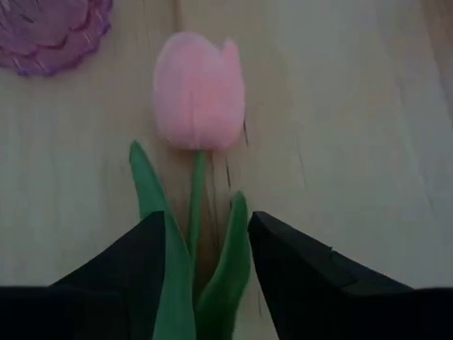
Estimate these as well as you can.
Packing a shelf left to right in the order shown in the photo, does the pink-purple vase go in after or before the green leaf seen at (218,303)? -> before
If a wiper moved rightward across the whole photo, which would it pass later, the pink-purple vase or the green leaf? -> the green leaf
